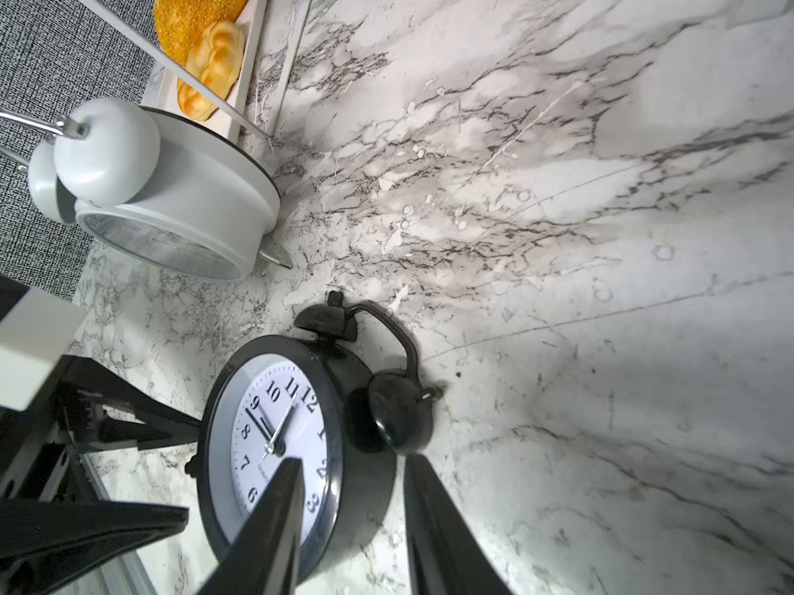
From the end effector fingertips to the bread loaf seen at (213,63) it is 39.6 cm.
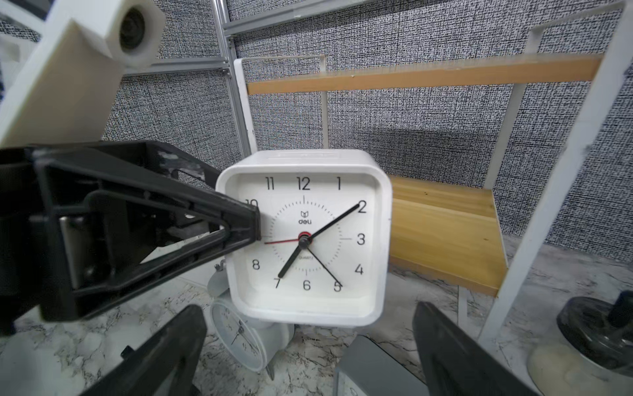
From the end effector fingertips to the small white square clock it is 2.7 cm.
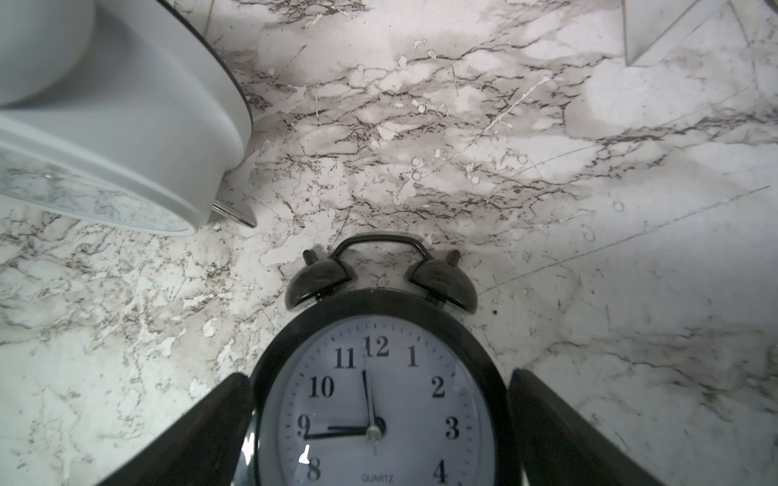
From the end effector fingertips to the black round twin-bell alarm clock it is 0.6 cm.
